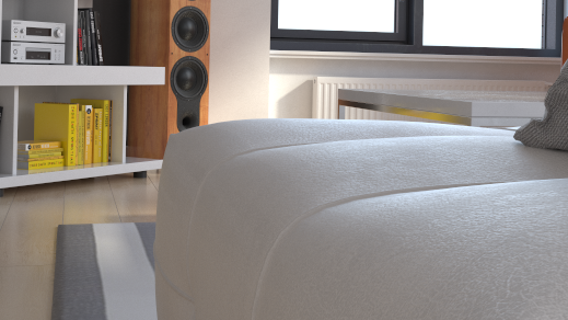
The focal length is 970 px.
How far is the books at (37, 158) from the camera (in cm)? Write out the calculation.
Opposite edges: (17, 158), (63, 157)
True size: about 18.9 cm
Size in pixels = sqrt((63 - 17)^2 + (158 - 157)^2) = 46 px
Depth = focal length * true size / size in pixels = 970 * 18.9 / 46 = 398.5 cm
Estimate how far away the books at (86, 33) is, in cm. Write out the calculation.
Opposite edges: (84, 8), (87, 65)
True size: about 24.9 cm
Size in pixels = sqrt((87 - 84)^2 + (65 - 8)^2) = 57 px
Depth = focal length * true size / size in pixels = 970 * 24.9 / 57 = 423.7 cm
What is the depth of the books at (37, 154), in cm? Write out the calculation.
Opposite edges: (17, 156), (62, 152)
True size: about 18.7 cm
Size in pixels = sqrt((62 - 17)^2 + (156 - 152)^2) = 45 px
Depth = focal length * true size / size in pixels = 970 * 18.7 / 45 = 403.1 cm
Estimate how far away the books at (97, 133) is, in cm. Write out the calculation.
Opposite edges: (95, 98), (95, 162)
True size: about 28.2 cm
Size in pixels = 162 - 98 = 64 px
Depth = focal length * true size / size in pixels = 970 * 28.2 / 64 = 427.4 cm
